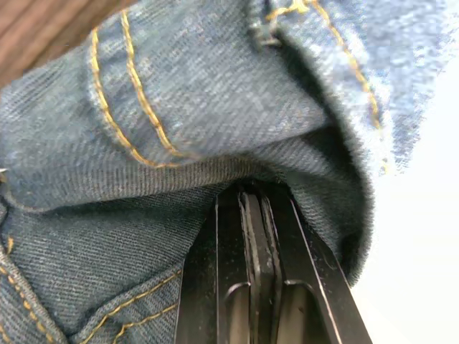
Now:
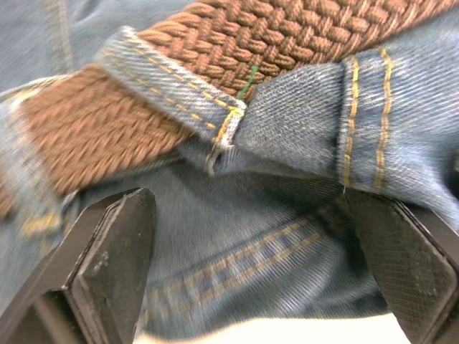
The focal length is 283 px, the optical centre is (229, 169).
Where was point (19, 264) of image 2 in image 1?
out of view
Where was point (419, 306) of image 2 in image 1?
on the gripper
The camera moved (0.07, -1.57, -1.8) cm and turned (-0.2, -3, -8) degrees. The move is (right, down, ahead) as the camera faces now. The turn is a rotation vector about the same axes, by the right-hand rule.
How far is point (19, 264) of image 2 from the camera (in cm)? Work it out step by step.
In image 1: out of view, so can't triangulate
Estimated depth ≈ 9.6 cm
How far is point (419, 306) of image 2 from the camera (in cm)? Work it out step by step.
In image 1: it moves with the camera, so can't triangulate
Estimated depth ≈ 6.7 cm
